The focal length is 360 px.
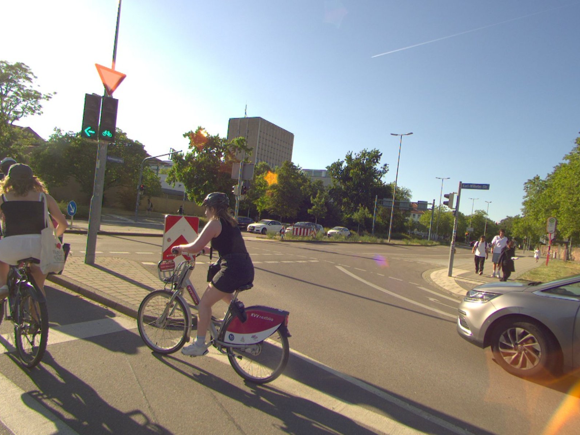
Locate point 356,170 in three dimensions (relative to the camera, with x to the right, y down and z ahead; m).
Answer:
(14.68, -9.73, 77.44)

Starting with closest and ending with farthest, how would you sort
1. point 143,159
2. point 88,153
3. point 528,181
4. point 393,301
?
point 393,301, point 88,153, point 143,159, point 528,181

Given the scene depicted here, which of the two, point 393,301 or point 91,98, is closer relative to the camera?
point 91,98

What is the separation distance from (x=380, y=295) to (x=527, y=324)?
14.9 feet

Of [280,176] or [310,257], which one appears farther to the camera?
[280,176]

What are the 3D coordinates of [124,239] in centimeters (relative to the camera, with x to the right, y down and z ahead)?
(-651, 87, 1455)

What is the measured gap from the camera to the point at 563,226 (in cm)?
4430

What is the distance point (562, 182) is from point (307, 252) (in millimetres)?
48618

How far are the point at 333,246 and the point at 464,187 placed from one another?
11525 mm

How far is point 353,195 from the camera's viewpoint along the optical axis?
253ft

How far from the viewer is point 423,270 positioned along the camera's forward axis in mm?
14221

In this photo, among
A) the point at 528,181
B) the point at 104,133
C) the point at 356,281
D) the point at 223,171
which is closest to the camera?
the point at 104,133

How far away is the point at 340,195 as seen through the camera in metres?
79.4

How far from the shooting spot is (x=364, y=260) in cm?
1552

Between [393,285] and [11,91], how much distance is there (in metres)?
53.4

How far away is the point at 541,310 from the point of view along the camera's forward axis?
4201 millimetres

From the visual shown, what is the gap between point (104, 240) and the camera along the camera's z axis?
13.6 metres

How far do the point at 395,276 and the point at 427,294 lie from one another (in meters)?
2.54

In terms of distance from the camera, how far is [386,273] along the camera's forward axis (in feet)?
41.3

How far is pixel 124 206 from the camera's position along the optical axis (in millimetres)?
43913

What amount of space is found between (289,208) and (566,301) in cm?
6003

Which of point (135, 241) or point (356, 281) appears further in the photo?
point (135, 241)

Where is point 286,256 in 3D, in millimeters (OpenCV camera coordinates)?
(-139, 1492, 14346)
